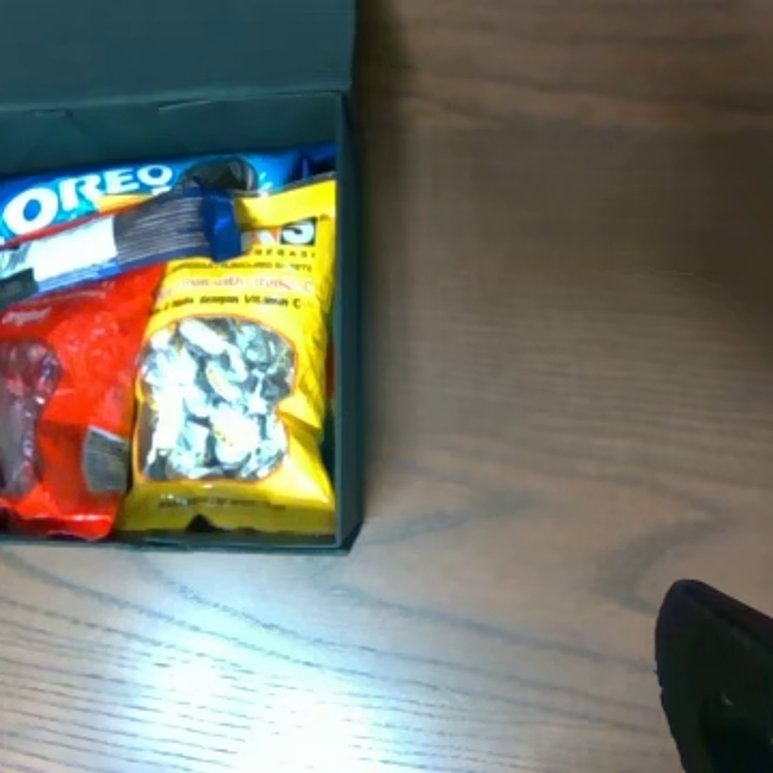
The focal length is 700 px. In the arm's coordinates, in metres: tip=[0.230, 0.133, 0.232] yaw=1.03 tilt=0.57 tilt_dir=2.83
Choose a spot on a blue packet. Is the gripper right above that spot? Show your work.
Blue packet: pixel (24, 205)
Going straight down, the gripper lands at: (383, 519)
Offset right in the image ~ -0.167 m
Offset up in the image ~ 0.147 m
Image right, in the arm's axes = (cos(yaw), sin(yaw)) = (cos(1.03), sin(1.03)) = (0.515, 0.857)
Image up, in the arm's axes = (-sin(yaw), cos(yaw)) = (-0.857, 0.515)
Move = offset right * image right + offset up * image up = -0.167 * (0.515, 0.857) + 0.147 * (-0.857, 0.515) = (-0.212, -0.067) m
Target = tip + move = (0.230, 0.133) + (-0.212, -0.067) = (0.018, 0.066) m
Distance to move = sqrt((-0.212)**2 + (-0.067)**2) = 0.222 m
Lined up (within 0.02 m)? 0.222 >= 0.02, so no
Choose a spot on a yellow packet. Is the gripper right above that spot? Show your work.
Yellow packet: pixel (235, 353)
Going straight down, the gripper lands at: (383, 519)
Offset right in the image ~ -0.059 m
Offset up in the image ~ 0.072 m
Image right, in the arm's axes = (cos(yaw), sin(yaw)) = (cos(1.03), sin(1.03)) = (0.515, 0.857)
Image up, in the arm's axes = (-sin(yaw), cos(yaw)) = (-0.857, 0.515)
Move = offset right * image right + offset up * image up = -0.059 * (0.515, 0.857) + 0.072 * (-0.857, 0.515) = (-0.092, -0.013) m
Target = tip + move = (0.230, 0.133) + (-0.092, -0.013) = (0.138, 0.120) m
Distance to move = sqrt((-0.092)**2 + (-0.013)**2) = 0.093 m
Lined up (within 0.02 m)? 0.093 >= 0.02, so no
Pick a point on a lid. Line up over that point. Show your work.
Lid: pixel (24, 54)
Going straight down, the gripper lands at: (383, 519)
Offset right in the image ~ -0.151 m
Offset up in the image ~ 0.202 m
Image right, in the arm's axes = (cos(yaw), sin(yaw)) = (cos(1.03), sin(1.03)) = (0.515, 0.857)
Image up, in the arm's axes = (-sin(yaw), cos(yaw)) = (-0.857, 0.515)
Move = offset right * image right + offset up * image up = -0.151 * (0.515, 0.857) + 0.202 * (-0.857, 0.515) = (-0.251, -0.025) m
Target = tip + move = (0.230, 0.133) + (-0.251, -0.025) = (-0.021, 0.108) m
Distance to move = sqrt((-0.251)**2 + (-0.025)**2) = 0.252 m
Lined up before moving (within 0.02 m)? 0.252 >= 0.02, so no
